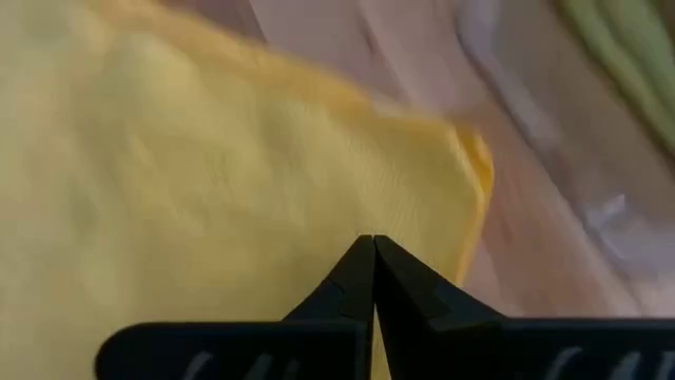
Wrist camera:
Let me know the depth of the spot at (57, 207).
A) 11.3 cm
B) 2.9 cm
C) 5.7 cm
A
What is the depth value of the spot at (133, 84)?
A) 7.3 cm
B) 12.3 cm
B
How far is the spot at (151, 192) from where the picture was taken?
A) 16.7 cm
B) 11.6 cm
B
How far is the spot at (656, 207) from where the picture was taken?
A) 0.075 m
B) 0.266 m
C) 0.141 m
C
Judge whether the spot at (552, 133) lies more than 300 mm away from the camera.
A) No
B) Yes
A
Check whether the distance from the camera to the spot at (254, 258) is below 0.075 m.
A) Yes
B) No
B
